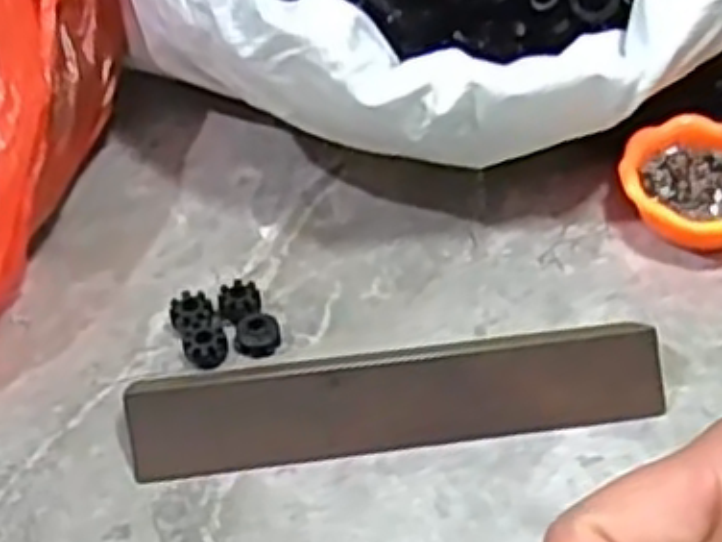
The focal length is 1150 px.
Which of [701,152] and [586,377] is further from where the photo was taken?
[701,152]

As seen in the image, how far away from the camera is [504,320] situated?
521 mm

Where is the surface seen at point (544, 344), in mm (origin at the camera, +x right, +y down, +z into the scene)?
(77, 31, 482)

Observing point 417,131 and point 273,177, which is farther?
point 273,177

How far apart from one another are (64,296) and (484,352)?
19.8 centimetres

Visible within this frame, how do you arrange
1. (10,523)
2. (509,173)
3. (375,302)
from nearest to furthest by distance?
(10,523), (375,302), (509,173)

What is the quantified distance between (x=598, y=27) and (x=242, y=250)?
20.1 cm

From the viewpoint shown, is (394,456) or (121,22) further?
(121,22)

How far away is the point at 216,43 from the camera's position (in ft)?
1.68

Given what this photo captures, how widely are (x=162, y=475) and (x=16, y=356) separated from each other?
0.10m

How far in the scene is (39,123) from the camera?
52.2 centimetres

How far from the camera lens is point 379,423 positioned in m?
0.48

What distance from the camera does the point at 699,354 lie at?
499 mm

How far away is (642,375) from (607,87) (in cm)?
12.4

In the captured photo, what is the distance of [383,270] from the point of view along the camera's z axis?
0.54 m

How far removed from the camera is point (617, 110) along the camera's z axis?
0.51 meters

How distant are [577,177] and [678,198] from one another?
52mm

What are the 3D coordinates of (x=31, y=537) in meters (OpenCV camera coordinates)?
(-0.127, 0.103, 0.452)

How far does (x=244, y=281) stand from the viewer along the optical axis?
539mm

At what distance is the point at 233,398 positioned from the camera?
475 millimetres

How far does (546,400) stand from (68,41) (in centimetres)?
29.0

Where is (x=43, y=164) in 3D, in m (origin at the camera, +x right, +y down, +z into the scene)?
(-0.145, -0.049, 0.530)

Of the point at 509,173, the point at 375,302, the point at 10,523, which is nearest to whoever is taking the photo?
the point at 10,523
